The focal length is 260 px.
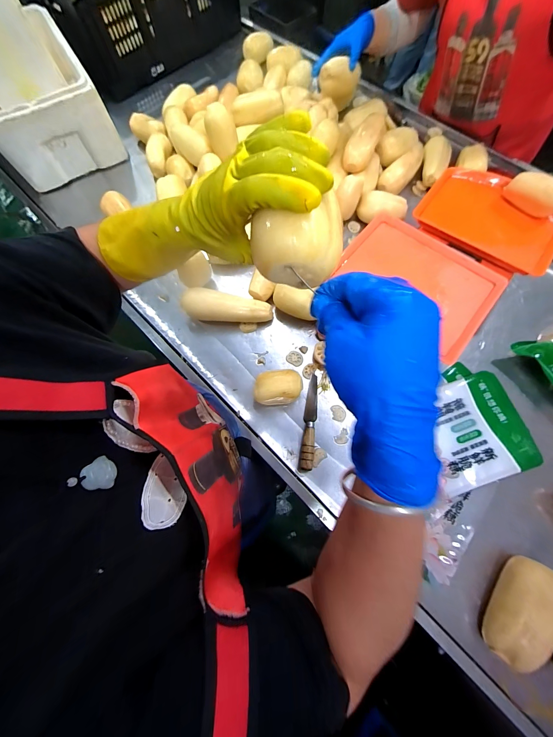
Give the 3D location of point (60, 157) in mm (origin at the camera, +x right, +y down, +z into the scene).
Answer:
(-588, -574, 717)

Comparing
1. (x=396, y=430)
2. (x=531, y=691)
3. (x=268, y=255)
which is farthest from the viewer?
(x=531, y=691)

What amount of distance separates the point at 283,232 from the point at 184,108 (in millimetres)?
932

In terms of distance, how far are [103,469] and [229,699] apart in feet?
0.539

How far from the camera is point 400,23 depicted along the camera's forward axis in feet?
2.341

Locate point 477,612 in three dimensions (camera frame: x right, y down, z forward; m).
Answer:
(0.334, 0.405, 0.437)

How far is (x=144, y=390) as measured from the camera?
0.770 feet

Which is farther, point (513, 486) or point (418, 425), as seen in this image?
point (513, 486)

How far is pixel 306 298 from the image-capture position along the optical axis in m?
0.581

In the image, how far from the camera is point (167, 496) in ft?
0.707

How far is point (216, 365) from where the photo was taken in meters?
0.607

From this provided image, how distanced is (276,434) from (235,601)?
354mm

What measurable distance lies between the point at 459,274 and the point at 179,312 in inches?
24.54

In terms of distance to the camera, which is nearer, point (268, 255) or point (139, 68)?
point (268, 255)

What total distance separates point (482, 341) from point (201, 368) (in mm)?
641

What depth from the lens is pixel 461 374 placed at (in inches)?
22.51

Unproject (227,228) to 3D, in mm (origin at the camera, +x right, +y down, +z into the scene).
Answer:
(-44, -126, 237)

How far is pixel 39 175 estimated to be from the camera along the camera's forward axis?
0.718m

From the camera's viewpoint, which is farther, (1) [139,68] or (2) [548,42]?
(1) [139,68]

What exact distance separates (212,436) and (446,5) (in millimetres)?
1079

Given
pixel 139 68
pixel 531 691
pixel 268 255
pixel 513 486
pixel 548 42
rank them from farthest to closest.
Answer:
1. pixel 139 68
2. pixel 548 42
3. pixel 513 486
4. pixel 531 691
5. pixel 268 255

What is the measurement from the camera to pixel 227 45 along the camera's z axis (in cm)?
94.2

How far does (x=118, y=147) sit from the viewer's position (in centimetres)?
76.6
